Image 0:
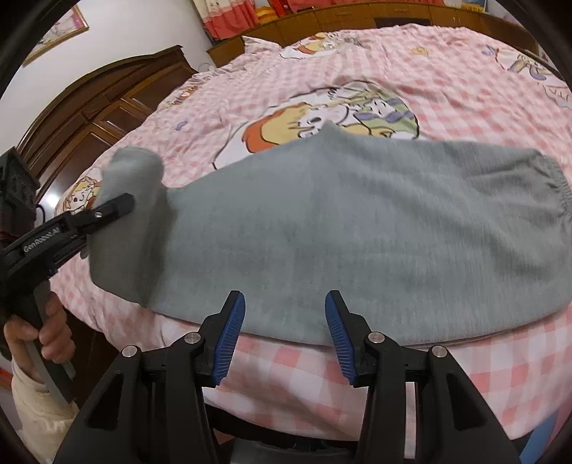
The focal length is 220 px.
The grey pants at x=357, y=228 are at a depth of 16.1cm.
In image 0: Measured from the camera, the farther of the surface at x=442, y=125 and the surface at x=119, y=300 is the surface at x=119, y=300.
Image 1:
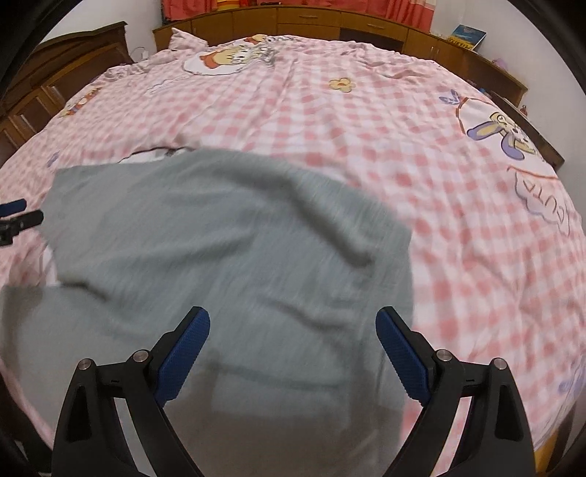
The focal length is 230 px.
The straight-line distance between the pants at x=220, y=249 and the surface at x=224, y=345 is 8.3cm.
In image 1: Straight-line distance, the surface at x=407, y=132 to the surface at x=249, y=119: 23.3cm.
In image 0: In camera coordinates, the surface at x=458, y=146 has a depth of 15.0cm.
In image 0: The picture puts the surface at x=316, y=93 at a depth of 36.3cm.
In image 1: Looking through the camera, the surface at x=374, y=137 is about 25.9cm away.
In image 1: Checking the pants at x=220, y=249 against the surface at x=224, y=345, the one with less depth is the surface at x=224, y=345.
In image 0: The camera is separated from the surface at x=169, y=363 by 5.9cm.
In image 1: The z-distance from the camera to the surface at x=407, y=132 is 27.8cm.
